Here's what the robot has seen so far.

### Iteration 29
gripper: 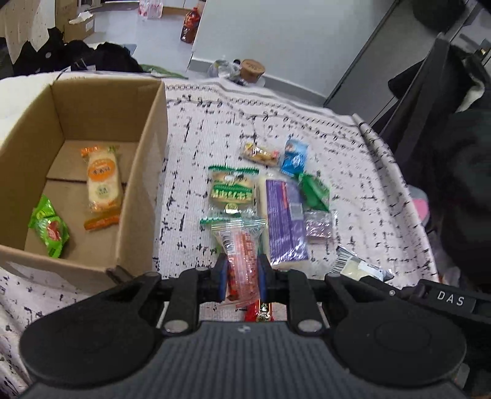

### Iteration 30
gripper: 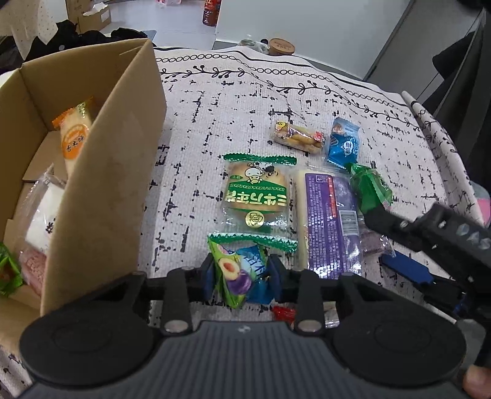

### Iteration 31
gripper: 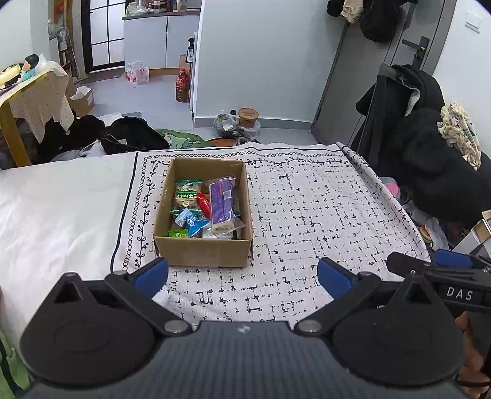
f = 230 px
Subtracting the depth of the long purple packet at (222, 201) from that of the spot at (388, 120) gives twelve centimetres.
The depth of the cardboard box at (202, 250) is thirty-four centimetres.
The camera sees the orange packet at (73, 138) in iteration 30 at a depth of fourteen centimetres.
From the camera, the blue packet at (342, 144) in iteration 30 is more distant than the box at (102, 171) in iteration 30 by eleven centimetres.
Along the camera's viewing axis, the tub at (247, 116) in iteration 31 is one hundred thirty-eight centimetres out.
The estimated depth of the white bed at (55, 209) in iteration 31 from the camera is forty-one centimetres.
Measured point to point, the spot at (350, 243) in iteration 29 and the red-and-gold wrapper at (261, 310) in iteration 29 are sixteen centimetres apart.
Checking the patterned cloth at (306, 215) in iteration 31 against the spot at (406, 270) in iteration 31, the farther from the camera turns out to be the patterned cloth at (306, 215) in iteration 31.
